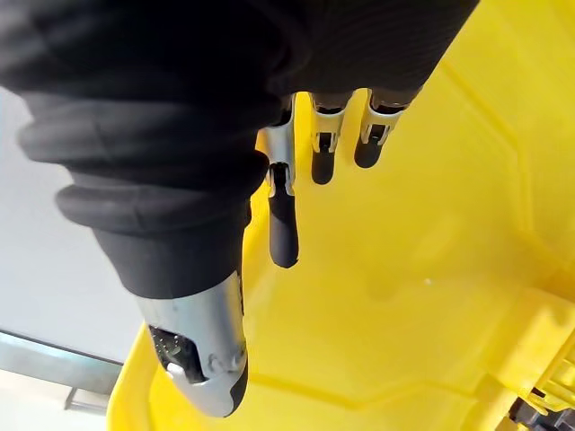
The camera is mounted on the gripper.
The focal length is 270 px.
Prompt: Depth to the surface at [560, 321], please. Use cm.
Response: 23

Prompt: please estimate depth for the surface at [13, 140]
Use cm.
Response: 14

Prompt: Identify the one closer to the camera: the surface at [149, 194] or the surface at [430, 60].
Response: surface at [149, 194]

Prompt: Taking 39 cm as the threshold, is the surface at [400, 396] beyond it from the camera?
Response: no

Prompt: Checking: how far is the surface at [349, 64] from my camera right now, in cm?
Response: 7

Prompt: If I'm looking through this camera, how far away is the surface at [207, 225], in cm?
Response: 5

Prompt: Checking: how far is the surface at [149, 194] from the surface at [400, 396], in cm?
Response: 28

